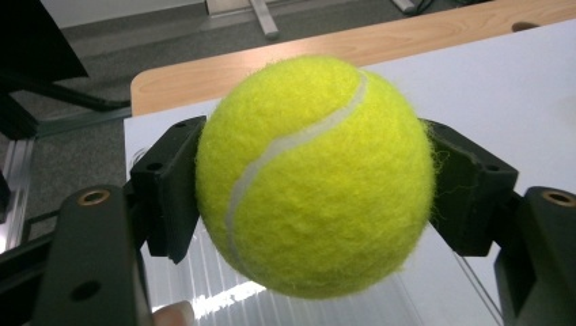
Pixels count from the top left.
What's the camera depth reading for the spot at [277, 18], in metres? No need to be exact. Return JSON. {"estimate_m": 1.6}
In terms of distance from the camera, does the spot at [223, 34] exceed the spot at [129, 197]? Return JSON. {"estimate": true}
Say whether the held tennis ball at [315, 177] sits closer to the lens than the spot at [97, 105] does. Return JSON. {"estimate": true}
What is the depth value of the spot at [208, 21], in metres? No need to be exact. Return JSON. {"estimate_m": 1.6}
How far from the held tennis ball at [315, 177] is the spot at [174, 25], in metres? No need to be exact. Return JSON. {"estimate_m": 1.8}
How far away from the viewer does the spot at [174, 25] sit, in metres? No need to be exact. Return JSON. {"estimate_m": 1.6}
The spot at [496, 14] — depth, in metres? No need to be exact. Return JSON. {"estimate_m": 0.5}
